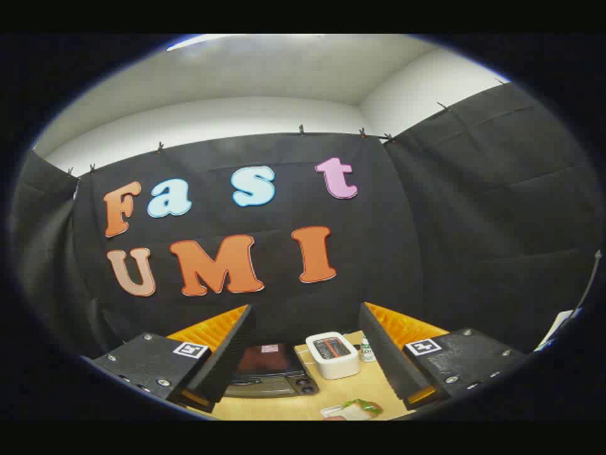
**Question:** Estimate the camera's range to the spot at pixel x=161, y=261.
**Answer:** 77.4 cm.

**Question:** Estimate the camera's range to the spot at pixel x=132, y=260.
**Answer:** 73.1 cm.

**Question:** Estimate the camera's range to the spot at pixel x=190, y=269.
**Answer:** 79.2 cm.

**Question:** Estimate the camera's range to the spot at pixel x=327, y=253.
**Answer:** 93.6 cm.

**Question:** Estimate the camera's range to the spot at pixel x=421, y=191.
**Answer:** 102.8 cm.

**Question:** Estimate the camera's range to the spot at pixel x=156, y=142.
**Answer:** 141.2 cm.

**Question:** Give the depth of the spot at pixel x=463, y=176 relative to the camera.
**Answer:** 78.3 cm.

